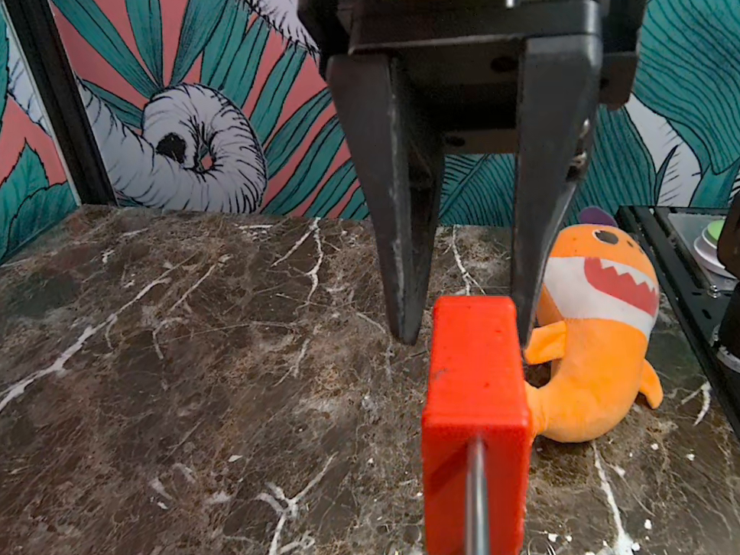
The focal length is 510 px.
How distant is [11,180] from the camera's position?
2.292 ft

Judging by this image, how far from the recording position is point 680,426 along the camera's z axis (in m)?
0.366

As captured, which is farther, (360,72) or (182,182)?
(182,182)

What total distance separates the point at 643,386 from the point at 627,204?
1.246 ft

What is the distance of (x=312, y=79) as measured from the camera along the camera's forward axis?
689mm

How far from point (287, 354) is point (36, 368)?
200mm

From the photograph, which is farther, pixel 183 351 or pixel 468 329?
pixel 183 351

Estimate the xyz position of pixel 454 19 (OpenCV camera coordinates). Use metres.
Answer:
(0.024, -0.065, 0.142)

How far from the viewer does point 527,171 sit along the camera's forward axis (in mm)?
135

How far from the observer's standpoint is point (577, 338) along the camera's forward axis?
0.375 metres

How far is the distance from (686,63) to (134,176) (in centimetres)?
74.4

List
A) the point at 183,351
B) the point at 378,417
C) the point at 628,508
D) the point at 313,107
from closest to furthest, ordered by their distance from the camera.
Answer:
the point at 628,508 → the point at 378,417 → the point at 183,351 → the point at 313,107

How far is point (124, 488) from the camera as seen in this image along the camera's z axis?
1.242 feet

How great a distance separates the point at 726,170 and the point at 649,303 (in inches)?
15.55

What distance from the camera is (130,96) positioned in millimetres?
744

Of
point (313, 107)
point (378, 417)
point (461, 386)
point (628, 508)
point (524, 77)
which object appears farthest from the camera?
point (313, 107)

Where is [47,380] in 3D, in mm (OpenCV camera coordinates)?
(-253, 80, 474)

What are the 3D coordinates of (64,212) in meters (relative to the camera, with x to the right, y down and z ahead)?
(-0.386, -0.076, 0.776)

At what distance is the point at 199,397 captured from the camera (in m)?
0.442

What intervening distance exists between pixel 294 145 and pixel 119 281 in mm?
270

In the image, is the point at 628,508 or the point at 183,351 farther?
the point at 183,351

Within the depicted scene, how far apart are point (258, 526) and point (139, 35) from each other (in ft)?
1.925

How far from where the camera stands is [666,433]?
362mm
